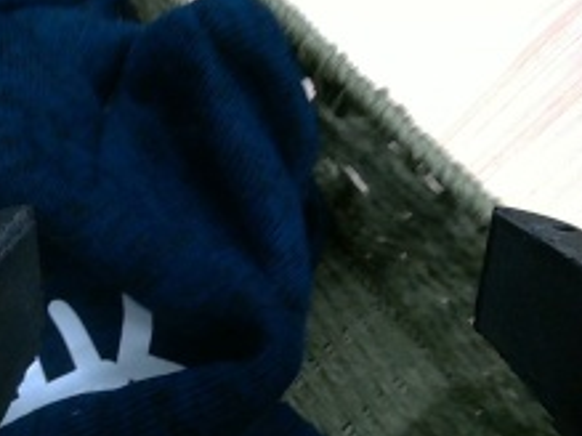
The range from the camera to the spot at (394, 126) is 6.0 in.
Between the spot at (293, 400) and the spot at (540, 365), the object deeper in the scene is the spot at (293, 400).
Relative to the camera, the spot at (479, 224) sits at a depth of 5.8 in.
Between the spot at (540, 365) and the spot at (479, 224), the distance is 2.5 in.
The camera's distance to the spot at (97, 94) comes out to 6.1 in.
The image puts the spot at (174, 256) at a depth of 5.7 in.
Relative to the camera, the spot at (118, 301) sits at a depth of 6.0 in.
